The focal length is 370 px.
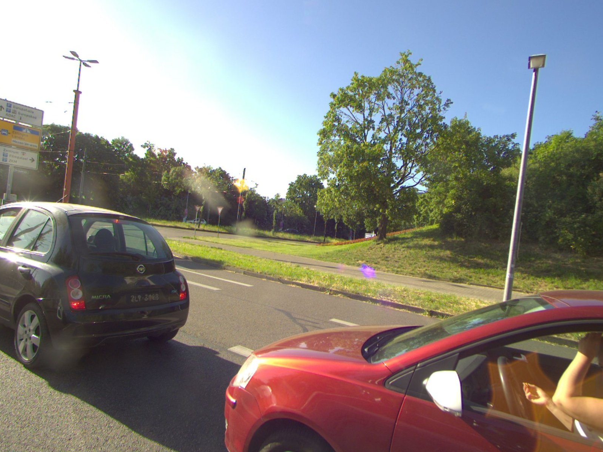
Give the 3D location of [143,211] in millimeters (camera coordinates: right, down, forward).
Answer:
(-30725, -2795, 71282)

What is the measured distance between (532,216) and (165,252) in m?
19.8

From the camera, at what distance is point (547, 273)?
16.1 meters

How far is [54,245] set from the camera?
348 cm

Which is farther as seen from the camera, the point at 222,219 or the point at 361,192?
the point at 222,219

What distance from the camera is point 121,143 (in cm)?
7190

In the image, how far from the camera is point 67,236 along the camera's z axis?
352 centimetres

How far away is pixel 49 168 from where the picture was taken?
6807cm

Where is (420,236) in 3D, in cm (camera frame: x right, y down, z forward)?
(742, 66, 2354)

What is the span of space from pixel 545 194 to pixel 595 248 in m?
3.50

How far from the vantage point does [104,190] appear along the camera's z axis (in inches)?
2675

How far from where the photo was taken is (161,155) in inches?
2978

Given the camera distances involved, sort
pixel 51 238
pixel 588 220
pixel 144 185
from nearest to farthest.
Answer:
pixel 51 238 → pixel 588 220 → pixel 144 185

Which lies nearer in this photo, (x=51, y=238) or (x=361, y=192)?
(x=51, y=238)

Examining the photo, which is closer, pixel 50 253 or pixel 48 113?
pixel 50 253

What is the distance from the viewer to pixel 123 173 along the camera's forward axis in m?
65.4

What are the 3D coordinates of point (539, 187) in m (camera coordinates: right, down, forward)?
(12.26, -1.89, 19.70)

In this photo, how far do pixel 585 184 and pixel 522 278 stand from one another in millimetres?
7759

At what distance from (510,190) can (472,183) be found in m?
2.04

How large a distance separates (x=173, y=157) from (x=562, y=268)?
73.8 meters

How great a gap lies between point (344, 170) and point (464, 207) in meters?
7.18

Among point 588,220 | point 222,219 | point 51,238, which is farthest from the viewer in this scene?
point 222,219

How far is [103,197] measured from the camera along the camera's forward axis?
222ft
